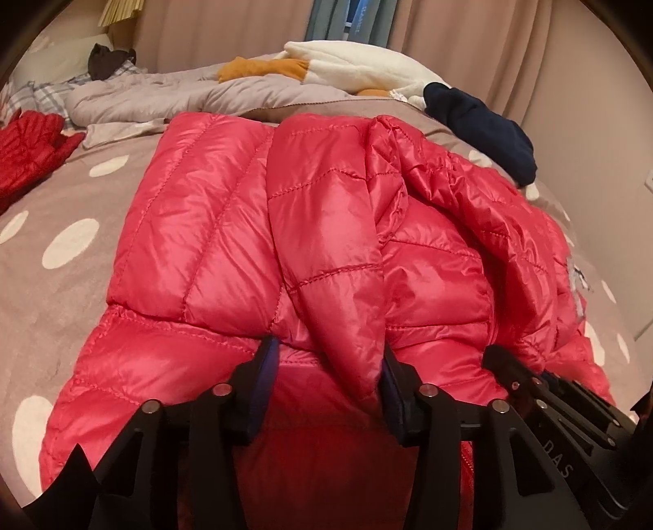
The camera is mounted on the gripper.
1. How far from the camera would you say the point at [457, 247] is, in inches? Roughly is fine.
5in
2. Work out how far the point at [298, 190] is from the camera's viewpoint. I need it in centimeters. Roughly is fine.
11cm
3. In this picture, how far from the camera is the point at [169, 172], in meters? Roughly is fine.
0.12m
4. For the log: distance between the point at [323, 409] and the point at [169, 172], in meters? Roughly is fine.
0.15m
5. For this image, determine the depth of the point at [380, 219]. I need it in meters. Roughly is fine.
0.12m
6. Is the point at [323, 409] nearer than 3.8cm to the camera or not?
no
